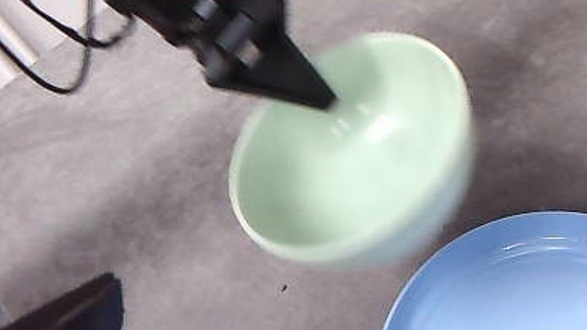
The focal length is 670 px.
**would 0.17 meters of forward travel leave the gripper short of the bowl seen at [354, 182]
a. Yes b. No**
a

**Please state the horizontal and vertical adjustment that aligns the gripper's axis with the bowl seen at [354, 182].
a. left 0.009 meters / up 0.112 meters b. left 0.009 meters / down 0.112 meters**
b

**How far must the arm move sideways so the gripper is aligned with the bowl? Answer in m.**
Left 0.009 meters.

